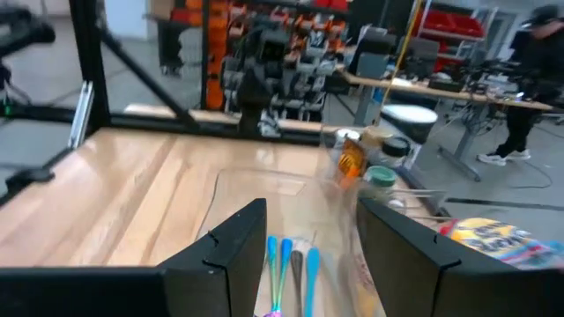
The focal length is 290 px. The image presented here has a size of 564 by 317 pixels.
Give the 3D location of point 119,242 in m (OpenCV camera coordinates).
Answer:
(-0.227, 0.115, 0.391)

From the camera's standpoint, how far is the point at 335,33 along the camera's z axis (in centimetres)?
217.1

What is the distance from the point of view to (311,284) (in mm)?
370

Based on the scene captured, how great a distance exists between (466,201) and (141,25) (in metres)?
4.909

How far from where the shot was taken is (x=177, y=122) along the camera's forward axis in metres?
0.733

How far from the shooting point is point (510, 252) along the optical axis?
1.005 ft

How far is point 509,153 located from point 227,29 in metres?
3.244

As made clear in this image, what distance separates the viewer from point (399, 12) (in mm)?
4224

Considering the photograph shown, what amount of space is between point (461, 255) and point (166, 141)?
27.43 inches

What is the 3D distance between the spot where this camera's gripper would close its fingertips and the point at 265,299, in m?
0.284

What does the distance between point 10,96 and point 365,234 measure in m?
0.931

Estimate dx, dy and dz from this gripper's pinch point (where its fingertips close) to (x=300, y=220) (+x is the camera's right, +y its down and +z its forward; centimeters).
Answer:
(2.0, 8.7, 38.3)

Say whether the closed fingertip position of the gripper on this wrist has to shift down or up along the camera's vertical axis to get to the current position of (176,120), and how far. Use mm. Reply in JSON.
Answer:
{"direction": "up", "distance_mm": 122}

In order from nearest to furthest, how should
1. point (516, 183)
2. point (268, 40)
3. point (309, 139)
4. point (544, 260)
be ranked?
point (544, 260), point (268, 40), point (309, 139), point (516, 183)

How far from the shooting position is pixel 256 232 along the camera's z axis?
3.24 inches

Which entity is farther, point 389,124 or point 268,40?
point 389,124

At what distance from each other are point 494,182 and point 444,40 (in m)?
2.273

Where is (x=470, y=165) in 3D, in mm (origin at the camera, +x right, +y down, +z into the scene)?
(1931, 54, 2915)

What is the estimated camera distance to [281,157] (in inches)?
27.19

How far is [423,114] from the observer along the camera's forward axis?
7.217 feet

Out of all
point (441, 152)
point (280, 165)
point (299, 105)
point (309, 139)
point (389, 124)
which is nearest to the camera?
point (280, 165)

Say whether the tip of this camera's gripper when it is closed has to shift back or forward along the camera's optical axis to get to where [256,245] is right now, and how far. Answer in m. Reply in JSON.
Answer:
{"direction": "back", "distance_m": 0.025}

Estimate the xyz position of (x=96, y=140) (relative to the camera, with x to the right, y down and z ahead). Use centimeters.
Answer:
(-42.0, -4.4, 63.4)

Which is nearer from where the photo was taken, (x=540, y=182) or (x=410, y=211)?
(x=410, y=211)

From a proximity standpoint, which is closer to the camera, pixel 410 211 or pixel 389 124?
pixel 410 211

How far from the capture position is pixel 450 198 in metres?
2.284

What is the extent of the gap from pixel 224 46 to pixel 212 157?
6.983 feet
